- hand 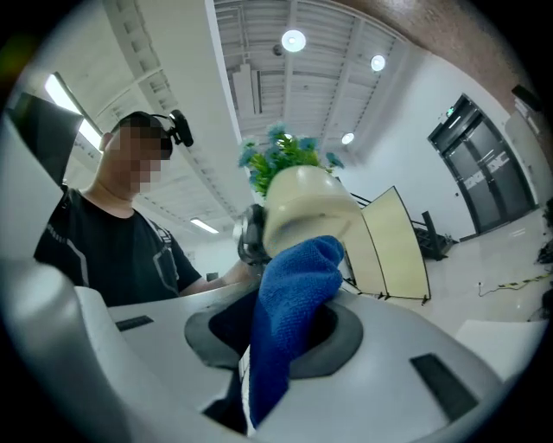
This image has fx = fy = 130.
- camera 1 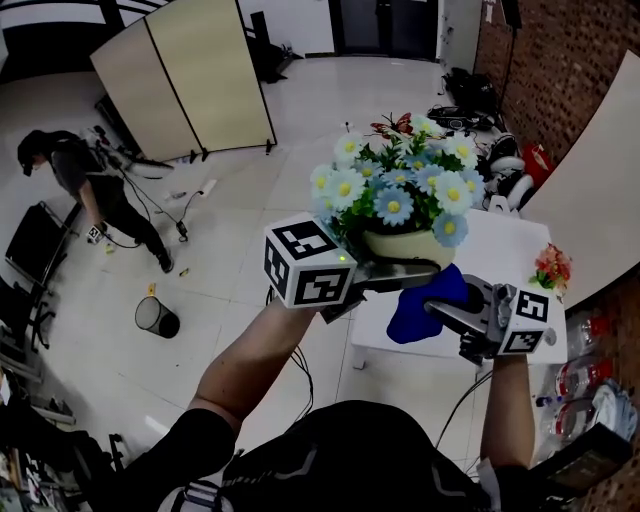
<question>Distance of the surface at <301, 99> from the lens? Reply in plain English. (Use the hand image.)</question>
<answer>The distance between the lens and the surface at <301, 99> is 11.8 feet.</answer>
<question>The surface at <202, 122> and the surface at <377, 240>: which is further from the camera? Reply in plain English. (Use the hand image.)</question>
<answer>Of the pair the surface at <202, 122> and the surface at <377, 240>, the one farther out is the surface at <377, 240>.</answer>
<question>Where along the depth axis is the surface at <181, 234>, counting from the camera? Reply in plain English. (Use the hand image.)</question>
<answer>From the lens, the surface at <181, 234> is about 14.3 feet away.</answer>
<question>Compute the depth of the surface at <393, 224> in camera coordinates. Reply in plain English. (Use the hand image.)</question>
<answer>The distance between the lens and the surface at <393, 224> is 5.5 feet.</answer>
